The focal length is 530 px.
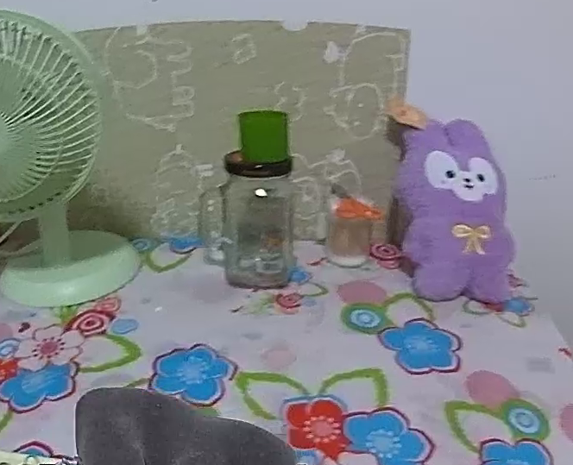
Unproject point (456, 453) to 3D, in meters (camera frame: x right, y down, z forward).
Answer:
(0.136, 0.158, 0.366)

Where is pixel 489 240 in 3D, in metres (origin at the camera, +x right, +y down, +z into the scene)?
(0.229, 0.000, 0.570)

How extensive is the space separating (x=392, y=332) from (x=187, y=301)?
0.706ft

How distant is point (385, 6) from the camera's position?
60.4 centimetres

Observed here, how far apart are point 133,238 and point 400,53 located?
1.416 ft

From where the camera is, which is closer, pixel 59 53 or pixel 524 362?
pixel 59 53

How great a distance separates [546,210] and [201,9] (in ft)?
1.726

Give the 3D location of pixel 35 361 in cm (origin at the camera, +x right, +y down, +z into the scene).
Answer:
(-23.1, 11.6, 44.3)

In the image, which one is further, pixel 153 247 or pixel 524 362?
pixel 153 247

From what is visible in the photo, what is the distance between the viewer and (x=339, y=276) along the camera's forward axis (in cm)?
61.7

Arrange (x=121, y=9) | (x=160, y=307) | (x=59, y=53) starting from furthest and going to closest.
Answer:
(x=121, y=9) > (x=160, y=307) > (x=59, y=53)

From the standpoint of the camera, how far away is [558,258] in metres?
0.732

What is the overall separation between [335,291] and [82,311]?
0.275 meters

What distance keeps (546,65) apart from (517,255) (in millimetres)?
273

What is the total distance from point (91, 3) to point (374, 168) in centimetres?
40.9

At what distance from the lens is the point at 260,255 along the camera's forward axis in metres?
0.557

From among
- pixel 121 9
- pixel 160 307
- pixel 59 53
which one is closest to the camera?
pixel 59 53

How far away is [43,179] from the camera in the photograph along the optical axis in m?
0.455

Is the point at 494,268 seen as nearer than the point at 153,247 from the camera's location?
Yes

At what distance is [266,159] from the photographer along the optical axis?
53.5 cm

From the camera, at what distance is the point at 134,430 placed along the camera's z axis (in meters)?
0.097

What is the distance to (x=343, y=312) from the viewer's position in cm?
54.4

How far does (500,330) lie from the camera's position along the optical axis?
53.1cm
